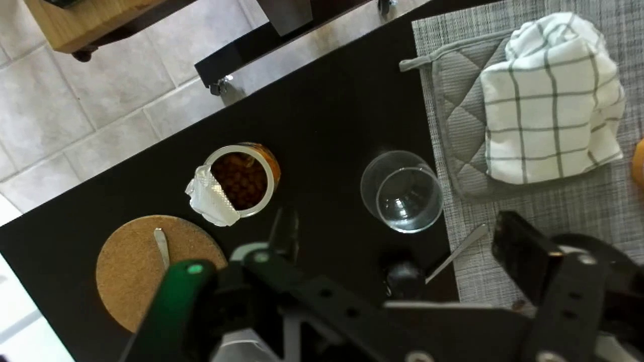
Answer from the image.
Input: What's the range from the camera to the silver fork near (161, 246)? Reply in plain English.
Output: From the lens, the silver fork near (161, 246) is about 19.5 in away.
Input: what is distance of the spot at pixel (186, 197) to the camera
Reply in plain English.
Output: The camera sees the spot at pixel (186, 197) at a depth of 19.5 in.
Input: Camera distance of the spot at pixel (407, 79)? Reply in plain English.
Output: The range from the camera to the spot at pixel (407, 79) is 18.3 in.
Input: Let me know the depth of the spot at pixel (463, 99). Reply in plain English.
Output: The spot at pixel (463, 99) lies at roughly 18.0 in from the camera.
